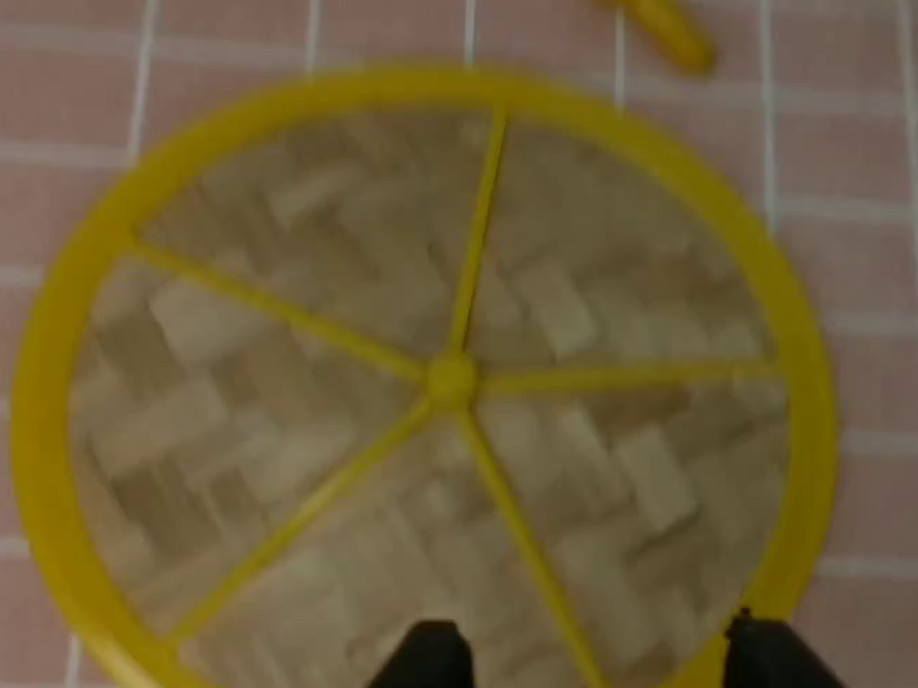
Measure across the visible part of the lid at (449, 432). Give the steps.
Physical size: about 20.9 cm
Endpoints: (14, 380), (835, 480)
Apparent size = sqrt((835 - 14)^2 + (480 - 380)^2) = 827 px
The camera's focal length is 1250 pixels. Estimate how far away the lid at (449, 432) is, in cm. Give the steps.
Distance = focal length * physical size / apparent size = 1250 * 20.9 / 827 = 31.6 cm
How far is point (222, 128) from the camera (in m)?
0.33
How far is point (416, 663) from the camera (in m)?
0.10
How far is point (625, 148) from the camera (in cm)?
35.0
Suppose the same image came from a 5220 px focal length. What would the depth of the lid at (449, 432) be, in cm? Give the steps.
Distance = focal length * physical size / apparent size = 5220 * 20.9 / 827 = 131.9 cm
